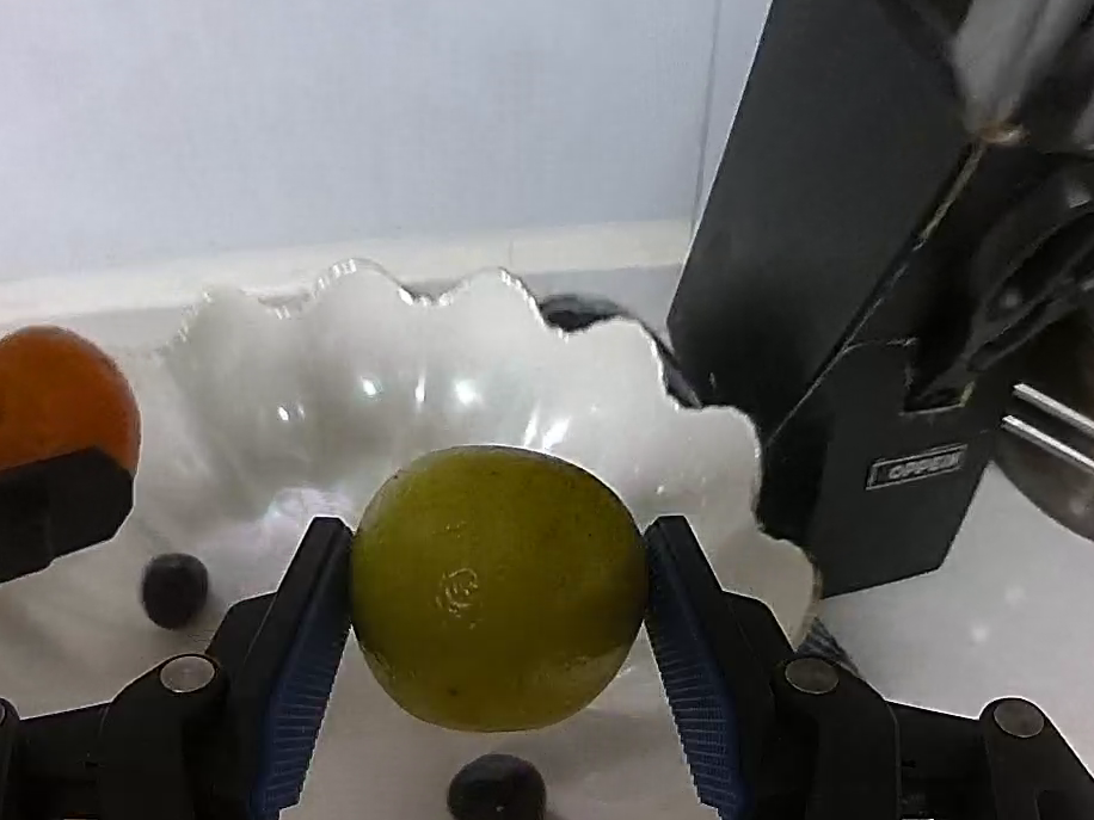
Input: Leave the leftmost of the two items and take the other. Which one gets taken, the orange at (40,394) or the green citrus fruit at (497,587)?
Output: The green citrus fruit.
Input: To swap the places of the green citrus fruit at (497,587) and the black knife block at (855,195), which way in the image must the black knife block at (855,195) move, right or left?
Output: Left.
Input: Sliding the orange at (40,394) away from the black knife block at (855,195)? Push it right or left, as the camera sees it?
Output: Left.
